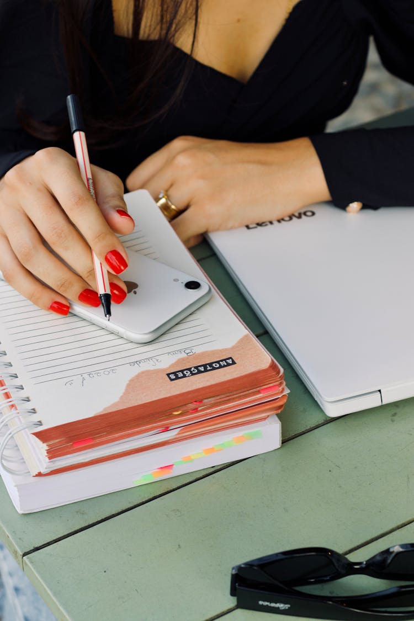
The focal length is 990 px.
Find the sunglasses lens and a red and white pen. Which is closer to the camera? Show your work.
Sunglasses lens: pixel (302, 568), depth ≈ 58.7 cm
Red and white pen: pixel (89, 182), depth ≈ 72.2 cm
Comparison: 58.7 < 72.2
Closer: sunglasses lens
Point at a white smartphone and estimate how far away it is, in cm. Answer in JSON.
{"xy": [149, 301], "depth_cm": 70.8}
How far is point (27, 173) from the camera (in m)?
0.74
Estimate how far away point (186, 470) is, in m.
0.66
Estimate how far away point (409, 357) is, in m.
0.70
